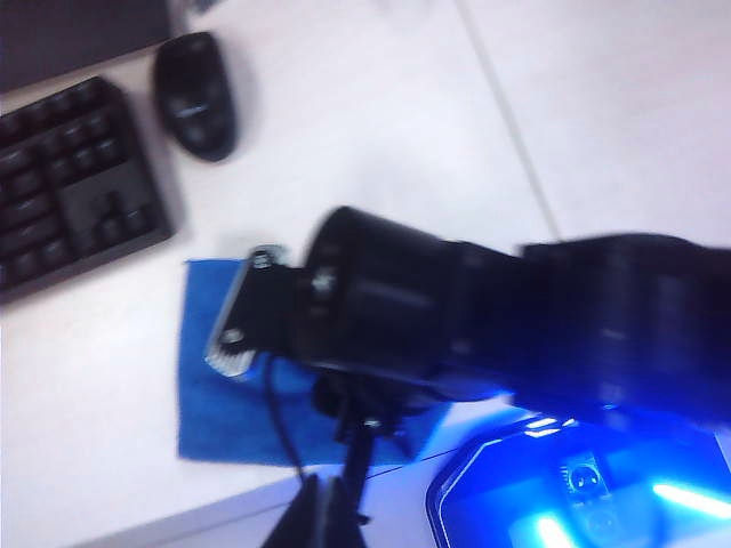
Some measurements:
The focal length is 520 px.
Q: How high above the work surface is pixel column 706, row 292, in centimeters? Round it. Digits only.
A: 23
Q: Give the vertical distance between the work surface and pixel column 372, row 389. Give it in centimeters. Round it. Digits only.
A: 10
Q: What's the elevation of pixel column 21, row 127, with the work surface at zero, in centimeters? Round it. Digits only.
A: 4
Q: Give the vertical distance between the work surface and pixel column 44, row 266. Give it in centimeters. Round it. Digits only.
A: 3
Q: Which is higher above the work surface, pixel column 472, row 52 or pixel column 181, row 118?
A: pixel column 181, row 118
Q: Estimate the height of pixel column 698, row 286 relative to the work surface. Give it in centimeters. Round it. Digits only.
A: 23
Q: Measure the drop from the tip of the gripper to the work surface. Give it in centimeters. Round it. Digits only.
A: 29
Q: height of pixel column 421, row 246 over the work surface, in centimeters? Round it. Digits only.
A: 21
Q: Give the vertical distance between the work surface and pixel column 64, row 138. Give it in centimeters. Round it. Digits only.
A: 4
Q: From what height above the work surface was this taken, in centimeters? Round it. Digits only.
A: 39
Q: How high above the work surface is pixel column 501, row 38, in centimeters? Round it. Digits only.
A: 0
